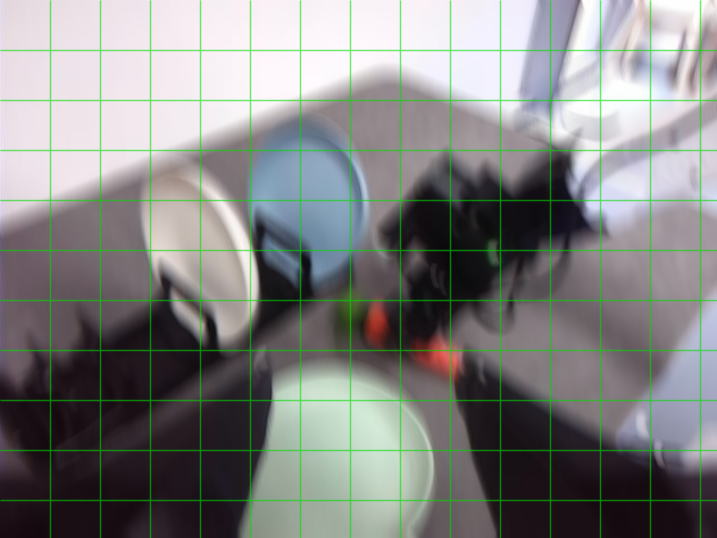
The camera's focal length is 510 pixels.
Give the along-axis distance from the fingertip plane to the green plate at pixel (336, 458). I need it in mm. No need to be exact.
~292 millimeters
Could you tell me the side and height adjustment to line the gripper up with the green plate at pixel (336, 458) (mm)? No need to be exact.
left by 30 millimeters; down by 280 millimeters
